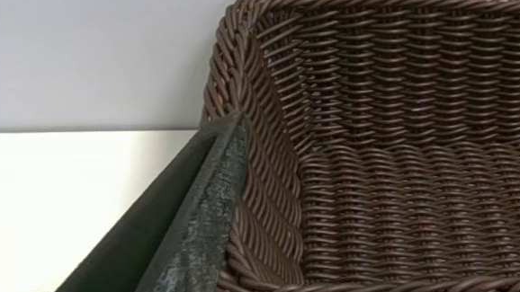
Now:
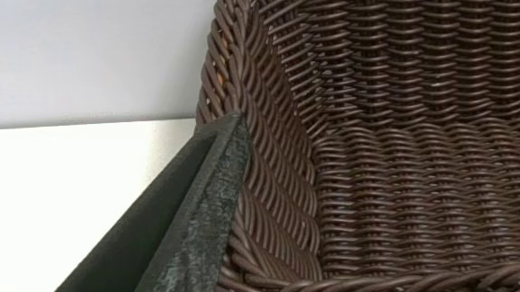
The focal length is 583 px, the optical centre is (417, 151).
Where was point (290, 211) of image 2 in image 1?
[277, 222]
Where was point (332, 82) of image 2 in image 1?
[320, 103]
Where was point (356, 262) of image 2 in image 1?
[336, 271]
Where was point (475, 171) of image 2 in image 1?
[449, 191]
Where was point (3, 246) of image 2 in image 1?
[1, 244]
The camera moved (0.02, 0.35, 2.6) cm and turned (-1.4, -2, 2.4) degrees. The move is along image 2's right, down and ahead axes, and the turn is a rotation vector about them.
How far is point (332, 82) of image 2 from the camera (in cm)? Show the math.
In image 1: (320, 103)
Lens distortion: small
With the camera's turn undone = (320, 103) rotated by (1.4, 2, -2.4) degrees = (338, 93)
Shift in y = 93 − 82 = 11 px
Pixels from centre = 93 − 151 = -58 px
Depth = (focal length × move down − pixels from centre × move ahead) ÷ shift = (583 × 0.35 − (-58) × 2.6) ÷ 11 = (204.05 − (-150.8)) ÷ 11 = 354.85 ÷ 11 = 32.3 cm
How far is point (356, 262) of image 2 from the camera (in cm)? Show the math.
In image 1: (336, 271)
Lens distortion: small
With the camera's turn undone = (336, 271) rotated by (1.4, 2, -2.4) degrees = (362, 259)
Shift in x = 362 − 356 = 6 px, too small to triangulate
Estimated depth ≈ 28.0 cm
